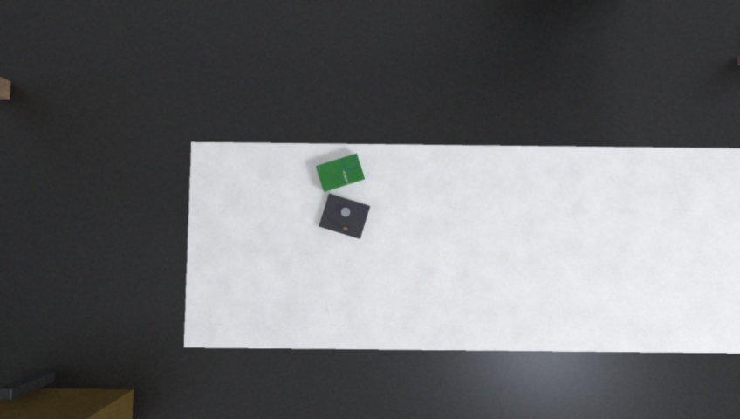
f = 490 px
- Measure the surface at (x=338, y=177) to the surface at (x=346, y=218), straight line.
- roughly 10.1 centimeters
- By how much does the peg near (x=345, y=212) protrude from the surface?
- roughly 1.4 centimeters
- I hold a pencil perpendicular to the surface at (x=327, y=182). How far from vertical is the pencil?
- roughly 0°
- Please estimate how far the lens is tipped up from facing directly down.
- roughly 4°
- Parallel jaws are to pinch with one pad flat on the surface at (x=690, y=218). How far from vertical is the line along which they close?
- roughly 0°
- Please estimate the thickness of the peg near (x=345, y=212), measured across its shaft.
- roughly 2.2 centimeters
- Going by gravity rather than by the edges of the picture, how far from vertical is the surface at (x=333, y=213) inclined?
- roughly 90°
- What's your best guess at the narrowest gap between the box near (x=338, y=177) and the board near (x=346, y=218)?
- roughly 0.7 centimeters
